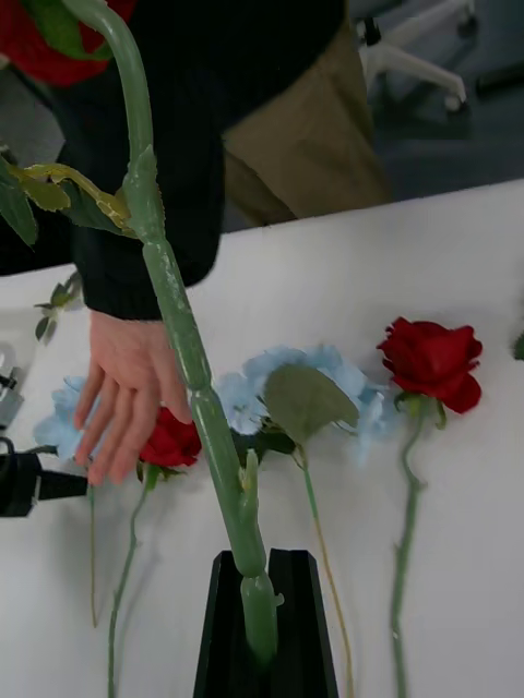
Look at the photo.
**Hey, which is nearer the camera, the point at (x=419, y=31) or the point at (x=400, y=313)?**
point at (x=400, y=313)

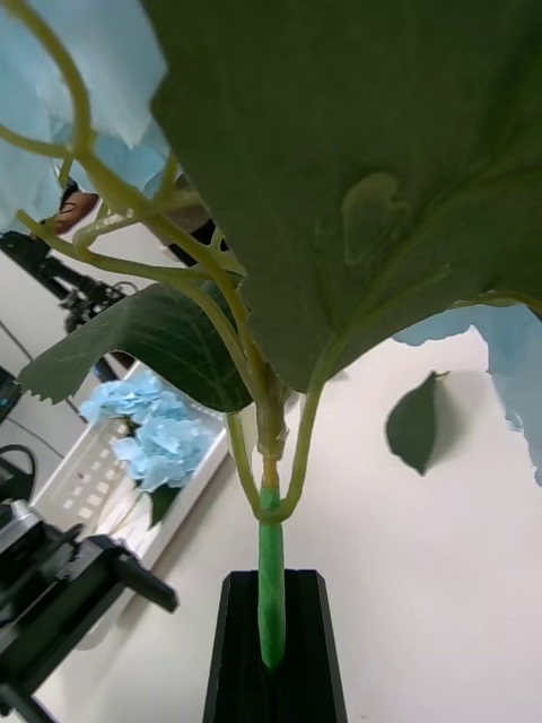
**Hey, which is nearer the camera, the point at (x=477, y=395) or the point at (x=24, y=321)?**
point at (x=477, y=395)

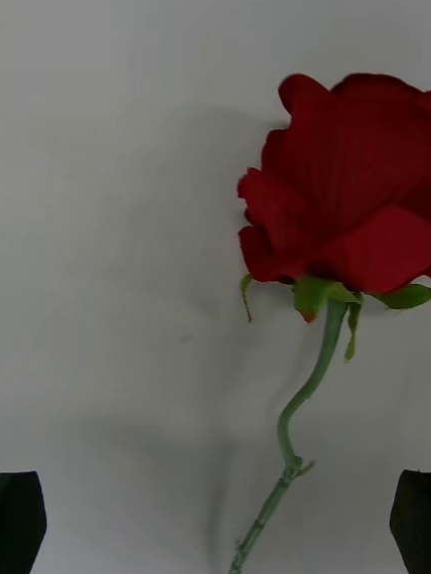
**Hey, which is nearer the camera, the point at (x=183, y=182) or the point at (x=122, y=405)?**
point at (x=183, y=182)

